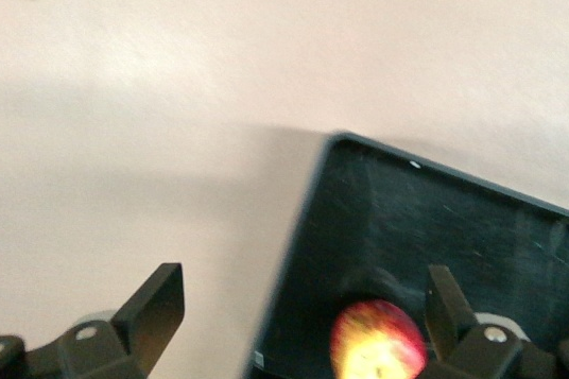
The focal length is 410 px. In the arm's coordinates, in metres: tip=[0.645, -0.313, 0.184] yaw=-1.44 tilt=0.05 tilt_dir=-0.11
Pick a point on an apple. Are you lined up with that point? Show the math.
Apple: at (377, 345)
Spot straight below the gripper: (316, 195)
Error right in the image ≈ 0.043 m
Error up in the image ≈ -0.098 m
Image right, in the arm's axes = (cos(yaw), sin(yaw)) = (cos(-1.44), sin(-1.44)) = (0.130, -0.991)
Image up, in the arm's axes = (-sin(yaw), cos(yaw)) = (0.991, 0.130)
Move = error right × image right + error up × image up = 0.043 × (0.130, -0.991) + (-0.098) × (0.991, 0.130) = (-0.092, -0.055) m
New position = tip + move = (0.645, -0.313) + (-0.092, -0.055) = (0.553, -0.368) m
Distance to move = √((-0.092)² + (-0.055)²) = 0.107 m
Lined up (within 0.02 m)? 0.107 ≥ 0.02, so no
